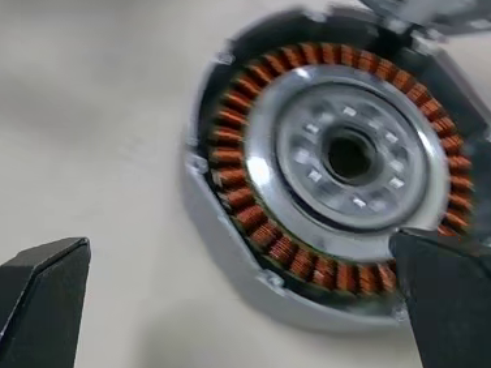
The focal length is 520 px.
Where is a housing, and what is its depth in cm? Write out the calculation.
Pixel: (344, 161)
Edges: (215, 257), (460, 72)
Size in pixels = √((460 − 215)² + (257 − 72)²) = 307 px
Actual size ≈ 9.1 cm
Distance = focal length × actual size ÷ size in pixels = 520 × 9.1 ÷ 307 = 15.4 cm
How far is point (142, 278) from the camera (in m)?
0.14
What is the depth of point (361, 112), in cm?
14.5
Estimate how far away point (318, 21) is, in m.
0.15
